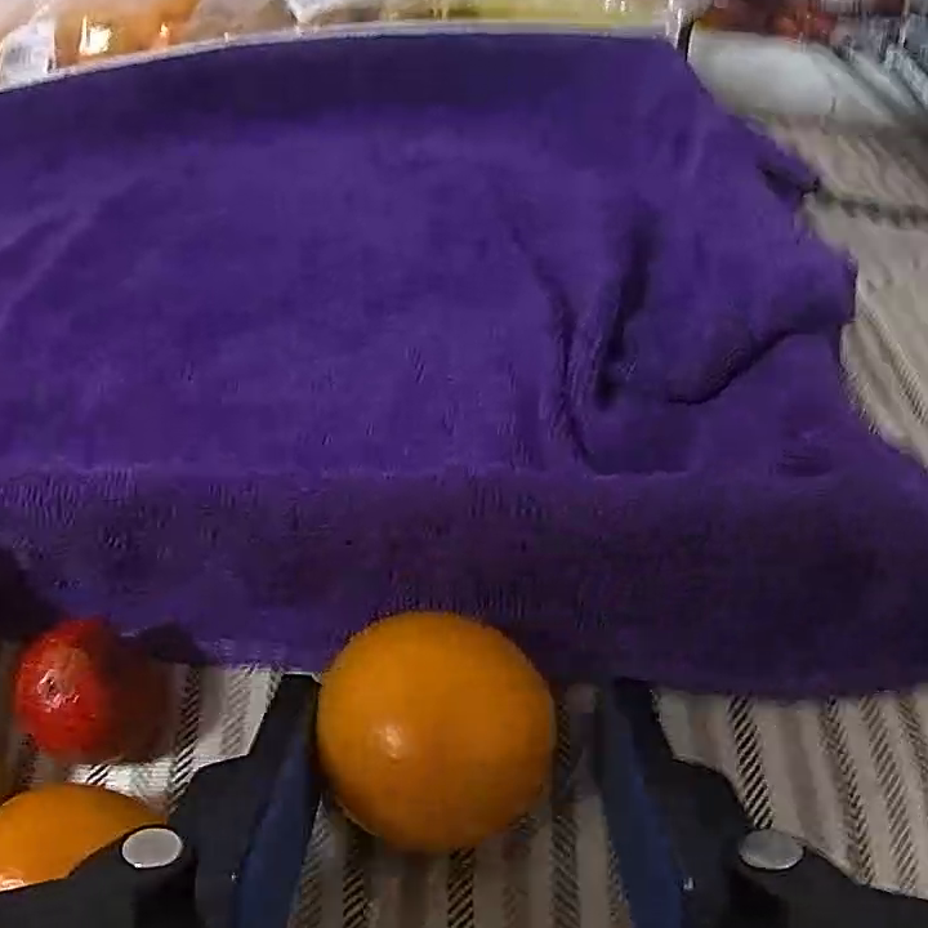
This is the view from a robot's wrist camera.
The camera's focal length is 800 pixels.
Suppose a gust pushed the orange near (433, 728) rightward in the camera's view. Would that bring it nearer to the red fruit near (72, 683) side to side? no
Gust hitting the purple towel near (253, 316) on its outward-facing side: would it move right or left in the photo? right
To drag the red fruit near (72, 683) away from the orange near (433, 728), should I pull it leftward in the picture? yes
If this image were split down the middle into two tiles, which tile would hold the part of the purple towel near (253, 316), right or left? left
